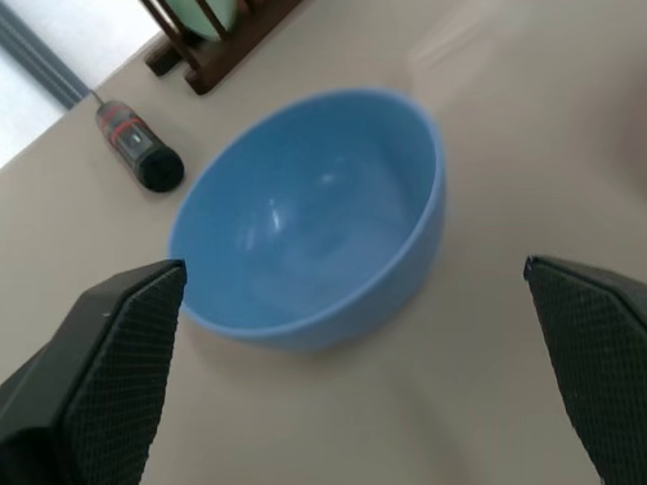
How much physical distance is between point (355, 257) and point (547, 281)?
151 millimetres

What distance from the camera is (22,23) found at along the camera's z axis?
0.681m

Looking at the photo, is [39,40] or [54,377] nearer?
[54,377]

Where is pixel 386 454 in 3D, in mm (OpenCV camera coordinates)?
(23, 78, 187)

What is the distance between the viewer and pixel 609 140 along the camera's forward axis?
22.2 centimetres

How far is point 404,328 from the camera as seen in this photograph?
21.2 cm

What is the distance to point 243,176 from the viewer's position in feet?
0.908

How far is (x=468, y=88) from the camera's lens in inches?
11.05

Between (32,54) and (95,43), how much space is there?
0.088 meters

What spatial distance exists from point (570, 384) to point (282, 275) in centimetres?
17.9

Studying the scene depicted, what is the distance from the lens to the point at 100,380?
0.210 ft

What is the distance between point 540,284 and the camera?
9.9 centimetres

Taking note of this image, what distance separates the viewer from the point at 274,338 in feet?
0.611

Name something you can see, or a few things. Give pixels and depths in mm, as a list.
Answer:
- blue bowl (314,223): 272 mm

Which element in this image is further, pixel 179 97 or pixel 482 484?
pixel 179 97

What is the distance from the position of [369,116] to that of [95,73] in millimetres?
655

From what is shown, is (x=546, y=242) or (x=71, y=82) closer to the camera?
(x=546, y=242)

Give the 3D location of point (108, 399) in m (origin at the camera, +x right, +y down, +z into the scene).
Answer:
(-0.028, 0.021, 0.066)
